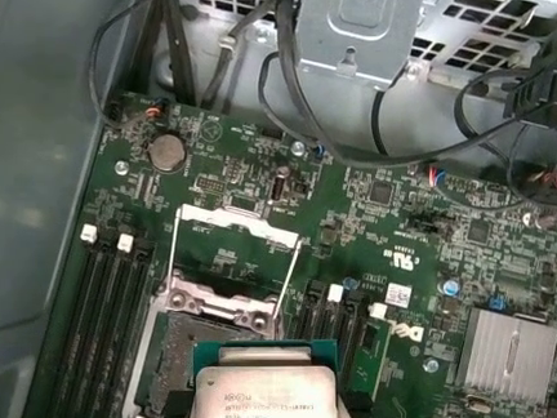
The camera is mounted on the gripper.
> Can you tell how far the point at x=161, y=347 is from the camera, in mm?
278
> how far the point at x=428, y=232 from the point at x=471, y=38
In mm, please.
105
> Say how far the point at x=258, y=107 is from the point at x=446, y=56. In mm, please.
111
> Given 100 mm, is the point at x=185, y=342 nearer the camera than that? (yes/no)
No.
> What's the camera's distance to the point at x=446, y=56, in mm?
298
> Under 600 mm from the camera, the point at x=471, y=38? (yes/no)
Yes.
